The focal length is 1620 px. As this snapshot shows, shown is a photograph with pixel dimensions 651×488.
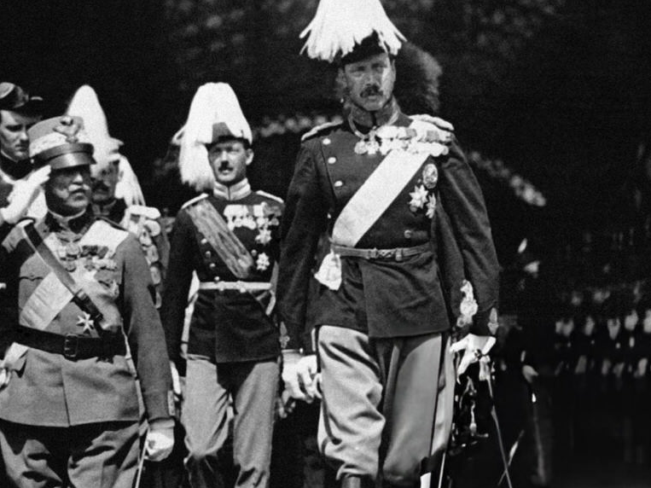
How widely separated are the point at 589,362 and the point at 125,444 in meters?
6.46

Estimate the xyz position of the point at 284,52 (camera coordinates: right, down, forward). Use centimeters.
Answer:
(-24, -114, 972)

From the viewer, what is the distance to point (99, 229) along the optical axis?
5.48m

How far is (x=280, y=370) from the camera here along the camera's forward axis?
745 centimetres

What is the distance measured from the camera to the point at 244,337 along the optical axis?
7.30 metres

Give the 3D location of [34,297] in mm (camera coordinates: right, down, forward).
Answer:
(-963, 176, 5360)

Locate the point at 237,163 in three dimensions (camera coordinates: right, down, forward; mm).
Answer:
(-399, -365, 7372)

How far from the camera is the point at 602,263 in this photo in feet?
35.1

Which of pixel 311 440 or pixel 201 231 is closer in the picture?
pixel 201 231

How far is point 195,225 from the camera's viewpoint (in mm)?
7378

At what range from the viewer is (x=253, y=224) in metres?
7.33

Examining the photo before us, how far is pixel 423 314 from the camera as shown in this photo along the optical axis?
5354mm

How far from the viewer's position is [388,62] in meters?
5.54

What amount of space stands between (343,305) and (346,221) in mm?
287

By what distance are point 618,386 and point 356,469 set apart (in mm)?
7422

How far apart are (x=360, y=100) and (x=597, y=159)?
532 centimetres

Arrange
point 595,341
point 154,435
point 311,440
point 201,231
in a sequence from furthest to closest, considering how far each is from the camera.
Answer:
point 595,341 > point 311,440 > point 201,231 > point 154,435

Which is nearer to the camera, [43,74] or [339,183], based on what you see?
[339,183]

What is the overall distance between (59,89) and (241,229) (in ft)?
7.14

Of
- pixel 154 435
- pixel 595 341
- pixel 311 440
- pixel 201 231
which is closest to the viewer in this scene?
pixel 154 435

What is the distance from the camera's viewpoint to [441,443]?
5548mm

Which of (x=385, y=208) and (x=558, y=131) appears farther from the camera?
(x=558, y=131)

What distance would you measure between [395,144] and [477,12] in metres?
5.43
